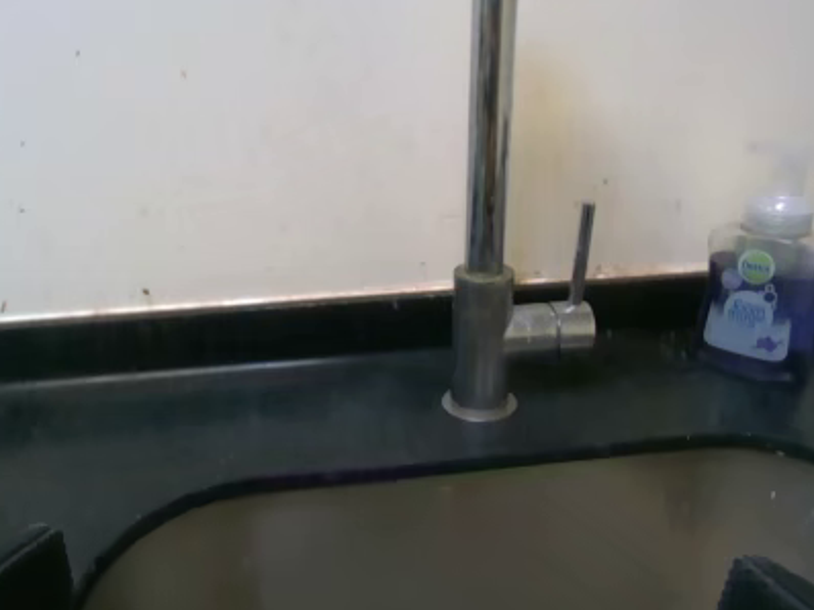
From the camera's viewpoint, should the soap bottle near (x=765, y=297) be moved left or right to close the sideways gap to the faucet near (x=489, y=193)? Left
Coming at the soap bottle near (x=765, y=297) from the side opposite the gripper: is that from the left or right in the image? Right
